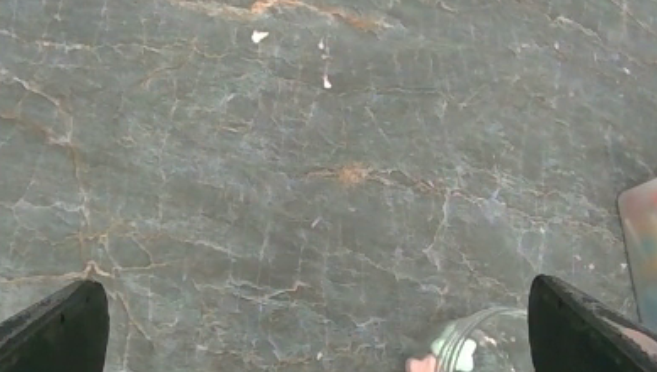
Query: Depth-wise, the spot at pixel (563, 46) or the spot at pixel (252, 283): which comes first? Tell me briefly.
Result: Closer: the spot at pixel (252, 283)
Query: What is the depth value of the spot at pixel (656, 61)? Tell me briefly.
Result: It's about 0.537m away.
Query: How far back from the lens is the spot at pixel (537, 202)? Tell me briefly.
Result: I'd estimate 0.461m.
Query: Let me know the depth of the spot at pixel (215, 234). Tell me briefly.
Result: The camera is 0.381m from the spot at pixel (215, 234).
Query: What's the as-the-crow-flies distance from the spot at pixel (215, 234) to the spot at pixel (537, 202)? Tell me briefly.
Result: Roughly 0.208m.
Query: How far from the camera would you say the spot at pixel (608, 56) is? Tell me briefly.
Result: Approximately 0.521m.
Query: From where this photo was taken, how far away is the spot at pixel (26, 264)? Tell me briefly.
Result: Its depth is about 0.344m.
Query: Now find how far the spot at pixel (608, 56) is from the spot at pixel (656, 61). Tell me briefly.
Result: Estimated: 0.044m.
